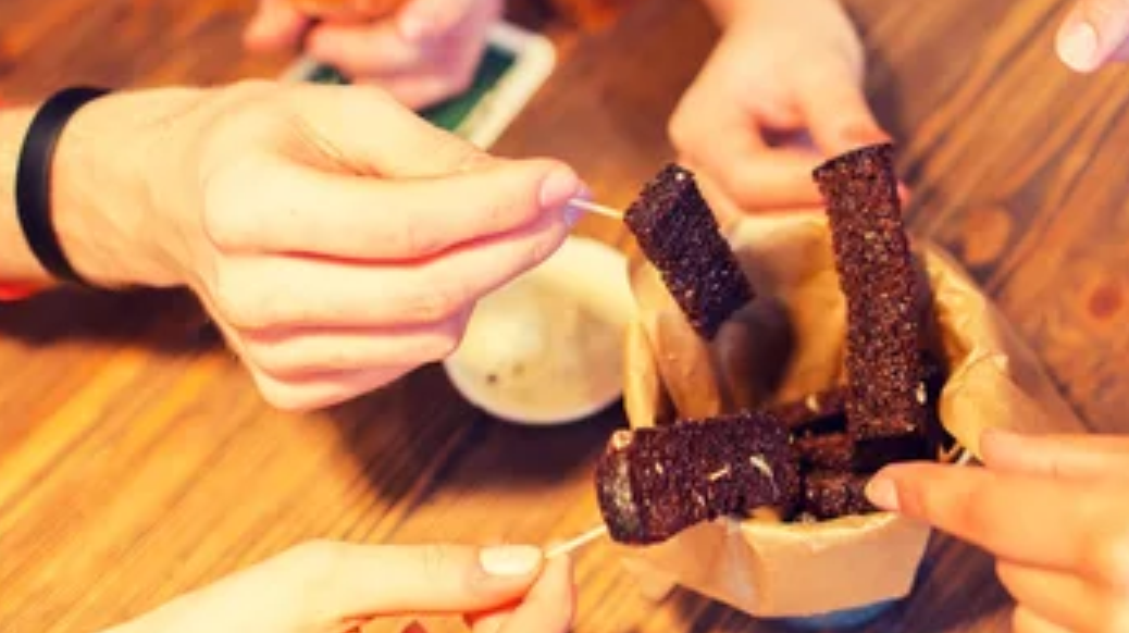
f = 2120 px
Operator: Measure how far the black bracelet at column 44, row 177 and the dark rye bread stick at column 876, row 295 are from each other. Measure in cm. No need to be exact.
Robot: 30 cm.
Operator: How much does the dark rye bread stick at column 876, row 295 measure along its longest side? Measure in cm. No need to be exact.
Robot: 8 cm.
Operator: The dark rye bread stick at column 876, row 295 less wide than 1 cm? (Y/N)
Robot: N.
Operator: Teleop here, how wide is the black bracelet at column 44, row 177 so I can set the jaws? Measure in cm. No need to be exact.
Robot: 1 cm.
